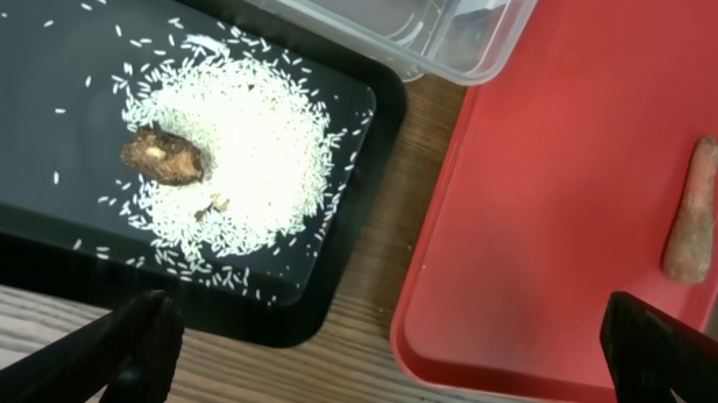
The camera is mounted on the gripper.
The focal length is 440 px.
Should you shift left or right to be lined up with the orange-brown stick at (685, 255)? Answer in JSON.
=> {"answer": "right"}
how far do I still have to push forward to be even with the orange-brown stick
I need it in cm. Answer in JSON.
=> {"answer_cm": 22.7}
